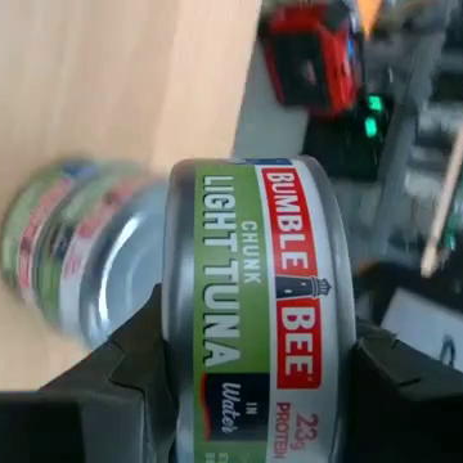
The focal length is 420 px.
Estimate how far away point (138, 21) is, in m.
0.210
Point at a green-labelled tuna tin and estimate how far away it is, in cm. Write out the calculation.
Position in the image: (46, 192)
Edge pixels: (9, 284), (67, 159)
Span in pixels = sqrt((67 - 9)^2 + (284 - 159)^2) = 138 px
Real span ≈ 6.3 cm
Distance from the camera = focal length * real span / span in pixels = 420 * 6.3 / 138 = 19.2 cm
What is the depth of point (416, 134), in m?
2.437
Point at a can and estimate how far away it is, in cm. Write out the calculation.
Position in the image: (259, 295)
Edge pixels: (162, 310), (352, 308)
Span in pixels = sqrt((352 - 162)^2 + (310 - 308)^2) = 190 px
Real span ≈ 3.7 cm
Distance from the camera = focal length * real span / span in pixels = 420 * 3.7 / 190 = 8.2 cm
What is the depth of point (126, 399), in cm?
5.9
